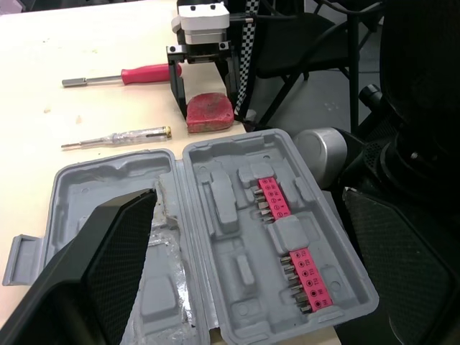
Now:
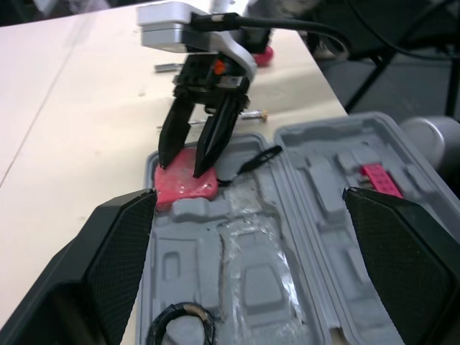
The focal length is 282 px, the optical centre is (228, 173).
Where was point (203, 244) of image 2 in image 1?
hidden
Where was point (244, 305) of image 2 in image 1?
[141, 314]
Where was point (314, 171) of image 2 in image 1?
[215, 186]
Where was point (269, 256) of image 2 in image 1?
[169, 267]
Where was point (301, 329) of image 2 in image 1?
[190, 332]
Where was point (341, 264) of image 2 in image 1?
[230, 270]
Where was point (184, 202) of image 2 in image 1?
hidden
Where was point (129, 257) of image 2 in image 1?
on the gripper
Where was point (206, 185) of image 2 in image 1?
hidden
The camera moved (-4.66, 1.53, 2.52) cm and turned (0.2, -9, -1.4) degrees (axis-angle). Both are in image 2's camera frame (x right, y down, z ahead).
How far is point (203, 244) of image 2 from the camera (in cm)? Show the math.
In image 1: hidden, so can't triangulate
Estimated depth ~ 23.0 cm
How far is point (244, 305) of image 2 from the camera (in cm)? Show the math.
In image 1: (141, 314)
Lens distortion: small
With the camera's turn undone = (141, 314) rotated by (-0.2, 9, 1.4) degrees = (184, 309)
Disparity in x = 184 - 244 = -60 px
Pixels from centre = 184 - 228 = -44 px
Depth = (focal length * move right - pixels from centre * move ahead) / disparity = (282 * (-4.66) - (-44) * 2.52) / (-60) = (-1314.12 - (-110.88)) / (-60) = -1203.24 / (-60) = 20.1 cm
